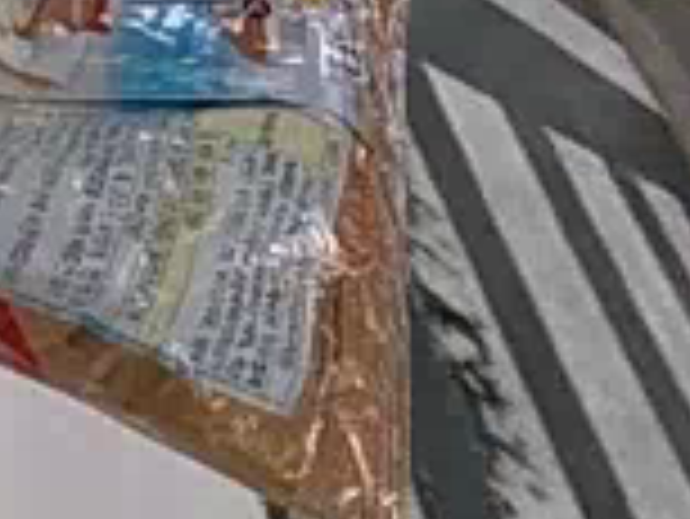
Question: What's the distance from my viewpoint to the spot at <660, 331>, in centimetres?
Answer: 405.8 cm.

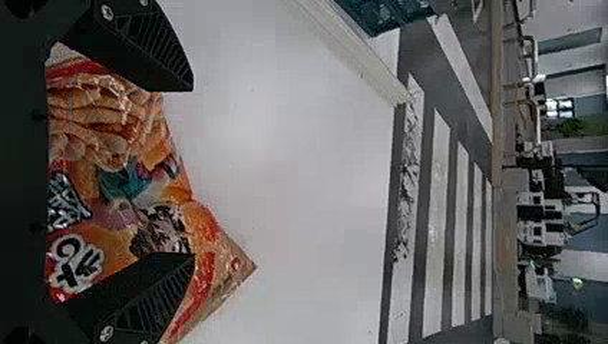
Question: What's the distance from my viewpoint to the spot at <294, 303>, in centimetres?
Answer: 40.1 cm.

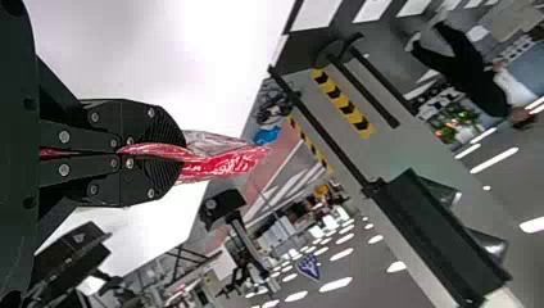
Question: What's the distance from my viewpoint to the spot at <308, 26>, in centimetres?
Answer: 198.0 cm.

